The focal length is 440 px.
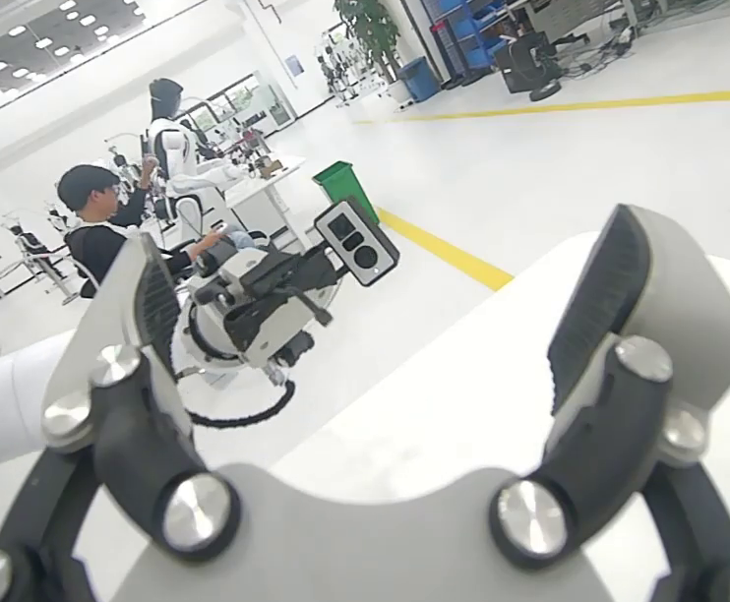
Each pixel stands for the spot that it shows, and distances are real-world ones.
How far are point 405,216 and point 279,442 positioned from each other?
5.102 feet

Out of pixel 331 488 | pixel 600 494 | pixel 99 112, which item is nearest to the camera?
pixel 600 494

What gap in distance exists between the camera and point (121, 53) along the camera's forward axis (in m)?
5.769

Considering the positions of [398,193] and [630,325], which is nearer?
[630,325]

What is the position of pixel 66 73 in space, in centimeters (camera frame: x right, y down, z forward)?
(-428.7, -326.4, 572.0)

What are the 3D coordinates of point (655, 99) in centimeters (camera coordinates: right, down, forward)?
(162.7, -112.4, 223.5)

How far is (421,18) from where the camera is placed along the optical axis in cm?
429.4

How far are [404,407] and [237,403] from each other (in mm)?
1691

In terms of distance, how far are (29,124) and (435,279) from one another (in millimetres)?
6785

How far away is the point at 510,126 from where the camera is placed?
302.2cm

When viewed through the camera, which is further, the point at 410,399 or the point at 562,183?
the point at 562,183

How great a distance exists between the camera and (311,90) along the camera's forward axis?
6.225 m

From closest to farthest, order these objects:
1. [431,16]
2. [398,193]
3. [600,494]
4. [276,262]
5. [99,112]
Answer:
[600,494]
[276,262]
[398,193]
[431,16]
[99,112]

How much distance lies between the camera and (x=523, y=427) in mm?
443

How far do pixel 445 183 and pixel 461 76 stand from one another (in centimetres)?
254.4

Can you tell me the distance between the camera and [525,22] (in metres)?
3.369

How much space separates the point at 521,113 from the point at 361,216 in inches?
130.75

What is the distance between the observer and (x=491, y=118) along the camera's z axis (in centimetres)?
338.7

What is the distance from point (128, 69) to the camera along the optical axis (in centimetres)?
585.5

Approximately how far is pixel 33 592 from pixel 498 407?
44.5 cm

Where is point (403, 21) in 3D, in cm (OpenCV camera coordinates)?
(45.0, -322.4, 445.5)

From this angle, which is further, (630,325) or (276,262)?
(276,262)

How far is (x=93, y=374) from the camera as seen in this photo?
0.084 metres
